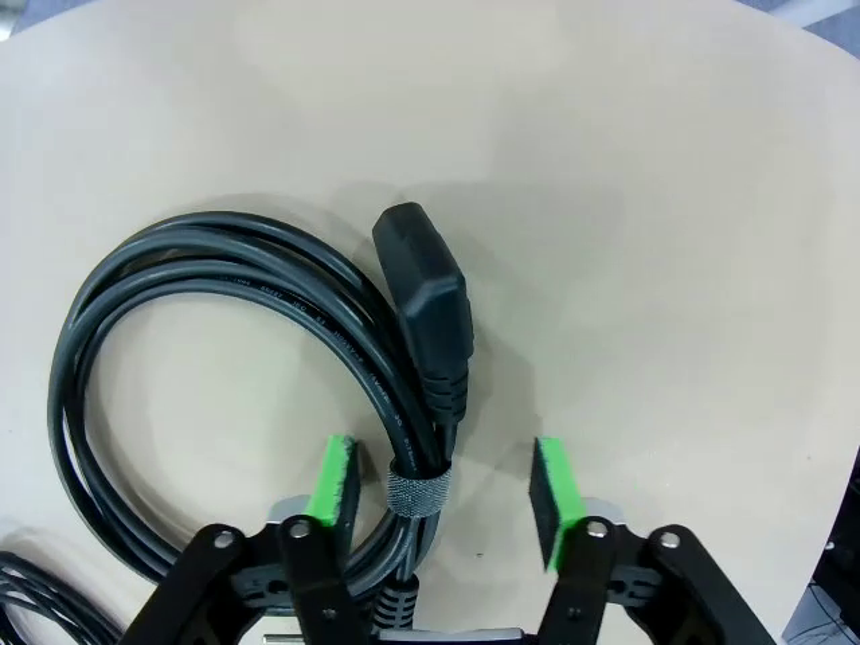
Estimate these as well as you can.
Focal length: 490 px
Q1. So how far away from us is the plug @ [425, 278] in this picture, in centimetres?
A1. 10.7 centimetres

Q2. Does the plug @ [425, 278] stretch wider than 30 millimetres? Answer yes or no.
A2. No

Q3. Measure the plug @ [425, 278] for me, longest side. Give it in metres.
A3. 0.058 metres

